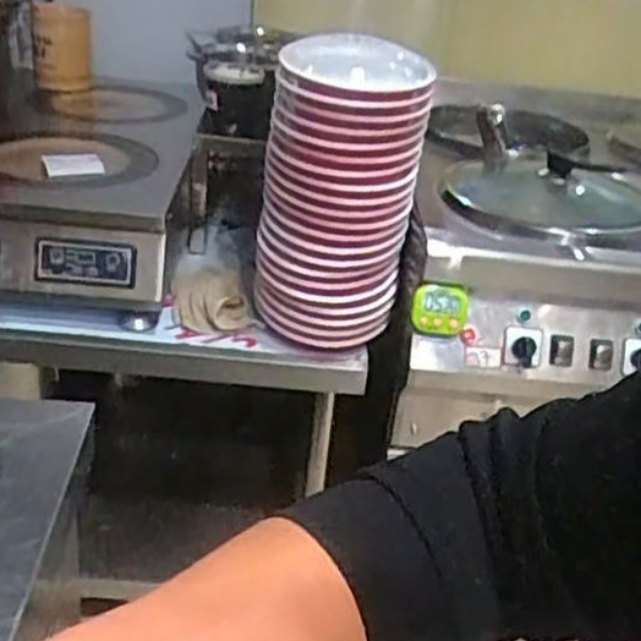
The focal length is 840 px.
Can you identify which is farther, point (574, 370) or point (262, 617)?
point (574, 370)

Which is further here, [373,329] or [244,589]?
[373,329]

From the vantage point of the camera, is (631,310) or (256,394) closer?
(631,310)

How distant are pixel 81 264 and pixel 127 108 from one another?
1.868ft

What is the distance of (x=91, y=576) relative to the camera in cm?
136.3

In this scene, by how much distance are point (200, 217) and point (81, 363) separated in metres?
0.48

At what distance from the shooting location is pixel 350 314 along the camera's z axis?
3.810 ft

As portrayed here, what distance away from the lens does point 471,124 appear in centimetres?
162.9

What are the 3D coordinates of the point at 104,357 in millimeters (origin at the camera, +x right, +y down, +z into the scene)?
(-294, 51, 1146)

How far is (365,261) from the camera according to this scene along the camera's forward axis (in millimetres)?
1129

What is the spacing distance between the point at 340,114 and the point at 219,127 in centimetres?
39.5

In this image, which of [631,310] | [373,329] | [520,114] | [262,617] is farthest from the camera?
[520,114]

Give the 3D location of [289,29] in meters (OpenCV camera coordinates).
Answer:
(-0.066, -0.613, 1.760)

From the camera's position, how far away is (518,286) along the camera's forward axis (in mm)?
1051

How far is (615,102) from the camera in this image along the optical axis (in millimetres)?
1675

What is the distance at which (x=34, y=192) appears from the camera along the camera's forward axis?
1.10 meters

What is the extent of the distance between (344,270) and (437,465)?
2.433 feet

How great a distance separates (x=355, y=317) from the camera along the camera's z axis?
116.4 centimetres

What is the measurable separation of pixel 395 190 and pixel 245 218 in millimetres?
559

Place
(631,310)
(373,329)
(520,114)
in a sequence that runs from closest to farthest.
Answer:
(631,310) < (373,329) < (520,114)

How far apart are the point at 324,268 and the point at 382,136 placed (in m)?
0.20

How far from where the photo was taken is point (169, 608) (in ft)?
1.01

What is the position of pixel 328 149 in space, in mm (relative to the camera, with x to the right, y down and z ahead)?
(10, -212, 1035)
